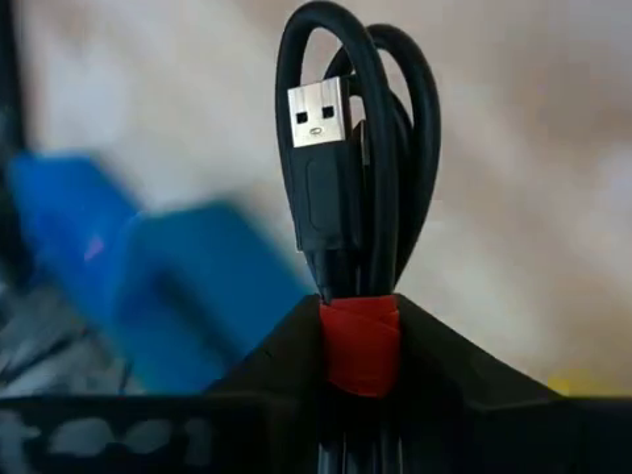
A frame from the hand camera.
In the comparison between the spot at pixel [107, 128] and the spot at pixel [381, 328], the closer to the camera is the spot at pixel [381, 328].
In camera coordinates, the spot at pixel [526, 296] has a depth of 17.8cm.
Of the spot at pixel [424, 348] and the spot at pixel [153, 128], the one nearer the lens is the spot at pixel [424, 348].
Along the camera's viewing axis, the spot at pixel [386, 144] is 7.9cm out.
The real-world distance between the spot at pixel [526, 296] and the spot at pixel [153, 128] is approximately 26.1cm.
